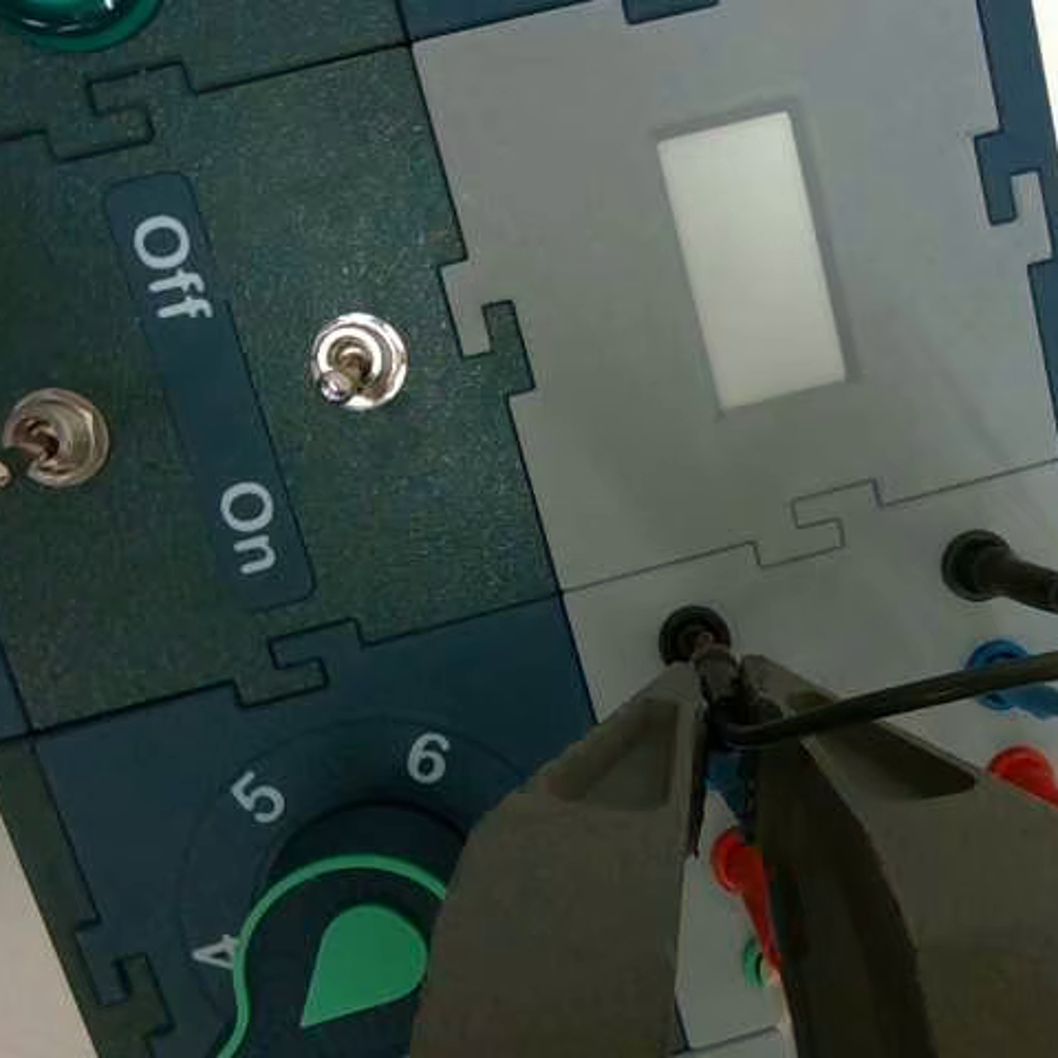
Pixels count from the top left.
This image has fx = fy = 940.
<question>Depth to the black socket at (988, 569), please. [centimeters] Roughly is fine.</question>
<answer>~17 cm</answer>
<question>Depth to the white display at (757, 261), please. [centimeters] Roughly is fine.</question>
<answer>~17 cm</answer>
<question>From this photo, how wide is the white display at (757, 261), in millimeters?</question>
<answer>~24 mm</answer>
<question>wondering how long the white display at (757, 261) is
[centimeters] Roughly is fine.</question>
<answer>~5 cm</answer>
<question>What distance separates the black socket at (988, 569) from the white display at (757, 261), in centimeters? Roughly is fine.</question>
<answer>~7 cm</answer>
